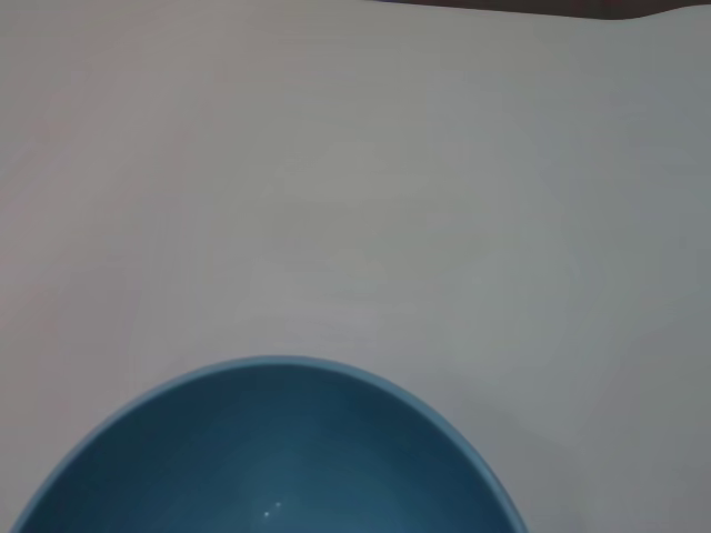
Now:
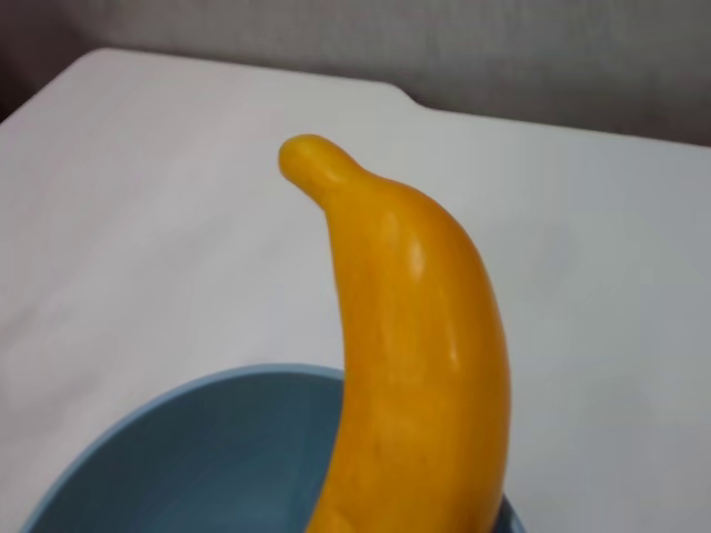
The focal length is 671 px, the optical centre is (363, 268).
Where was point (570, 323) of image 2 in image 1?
[298, 164]
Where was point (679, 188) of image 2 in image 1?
[406, 43]
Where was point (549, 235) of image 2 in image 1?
[288, 92]
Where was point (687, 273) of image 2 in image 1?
[404, 113]
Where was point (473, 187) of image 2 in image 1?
[222, 55]
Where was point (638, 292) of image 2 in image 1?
[361, 133]
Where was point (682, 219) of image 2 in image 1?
[406, 69]
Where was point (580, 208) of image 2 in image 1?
[318, 66]
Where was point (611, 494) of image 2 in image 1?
[318, 299]
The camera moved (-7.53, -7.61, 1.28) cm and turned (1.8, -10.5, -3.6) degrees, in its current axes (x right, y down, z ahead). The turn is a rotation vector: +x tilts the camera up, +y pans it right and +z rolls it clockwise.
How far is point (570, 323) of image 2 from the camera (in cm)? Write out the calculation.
Same point in image 1: (298, 164)
Lens distortion: small
Corrected for the turn = (298, 164) rotated by (-1.8, 10.5, 3.6) degrees = (427, 186)
Parallax in x = 427 - 570 = -143 px
Pixels from centre = 427 - 363 = 64 px
Depth = (focal length * move right - pixels from centre * move ahead) / parallax = (671 * (-7.53) - 64 * 1.28) / (-143) = (-5052.63 - 81.92) / (-143) = -5134.55 / (-143) = 35.9 cm
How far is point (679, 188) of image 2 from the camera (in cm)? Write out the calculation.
Same point in image 1: (406, 43)
Lens distortion: small
Corrected for the turn = (406, 43) rotated by (-1.8, 10.5, 3.6) degrees = (545, 67)
Parallax in x = 545 - 679 = -134 px
Pixels from centre = 545 - 363 = 182 px
Depth = (focal length * move right - pixels from centre * move ahead) / parallax = (671 * (-7.53) - 182 * 1.28) / (-134) = (-5052.63 - 232.96) / (-134) = -5285.59 / (-134) = 39.4 cm
